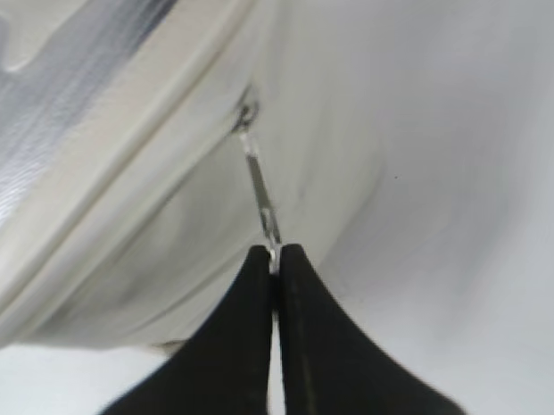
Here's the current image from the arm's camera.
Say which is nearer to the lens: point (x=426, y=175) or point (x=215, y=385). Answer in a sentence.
That's point (x=215, y=385).

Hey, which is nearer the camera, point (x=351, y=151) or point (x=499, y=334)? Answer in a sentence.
Point (x=499, y=334) is nearer the lens.

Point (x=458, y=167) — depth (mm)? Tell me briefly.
Around 173 mm.

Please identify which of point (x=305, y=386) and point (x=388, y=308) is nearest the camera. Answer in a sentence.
Point (x=305, y=386) is closest.

